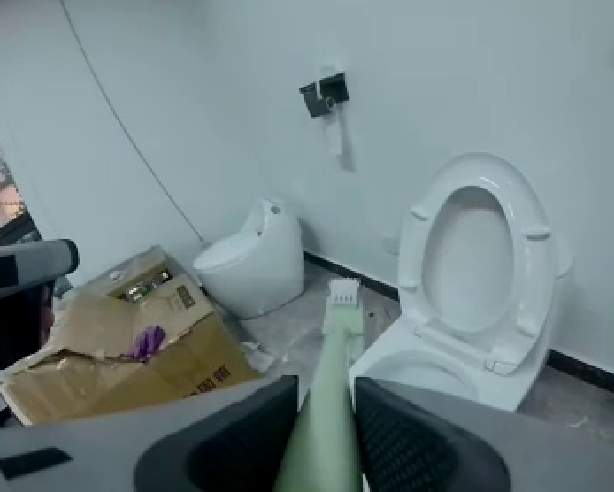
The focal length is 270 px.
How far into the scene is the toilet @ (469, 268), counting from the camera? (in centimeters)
54.7
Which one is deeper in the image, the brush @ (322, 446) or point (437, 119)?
point (437, 119)
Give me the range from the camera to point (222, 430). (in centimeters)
6.7
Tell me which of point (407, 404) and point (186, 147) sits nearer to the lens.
point (407, 404)
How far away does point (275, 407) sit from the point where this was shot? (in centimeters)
9.3
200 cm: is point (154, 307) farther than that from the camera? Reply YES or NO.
NO.
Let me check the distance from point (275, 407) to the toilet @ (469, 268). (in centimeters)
59.6
